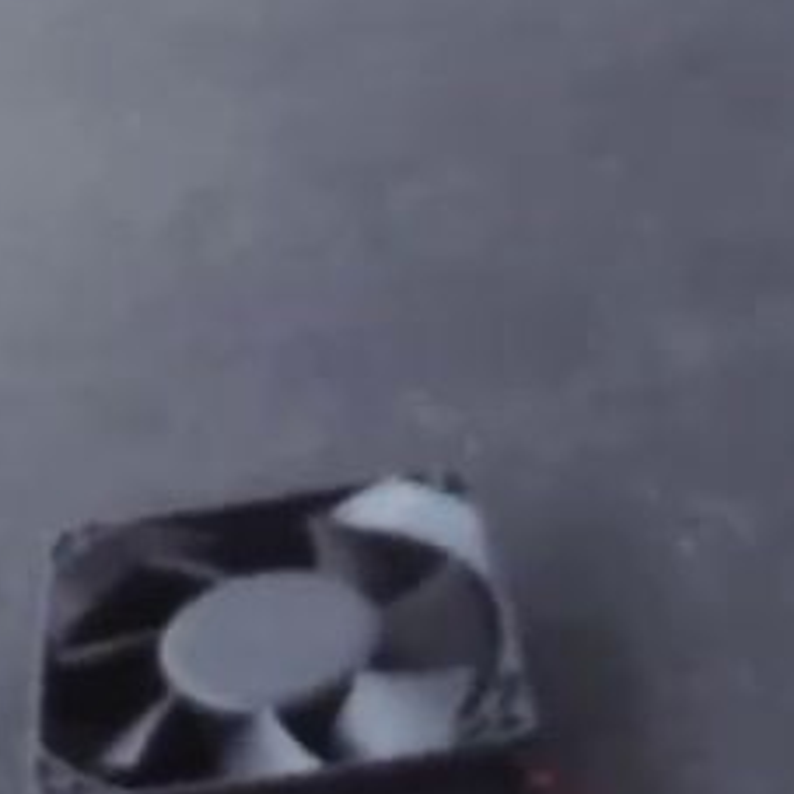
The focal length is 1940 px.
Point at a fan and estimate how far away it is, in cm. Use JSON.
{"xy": [281, 697], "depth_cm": 35.9}
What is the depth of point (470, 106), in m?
0.65
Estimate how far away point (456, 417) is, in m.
0.49
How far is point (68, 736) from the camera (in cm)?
36.4
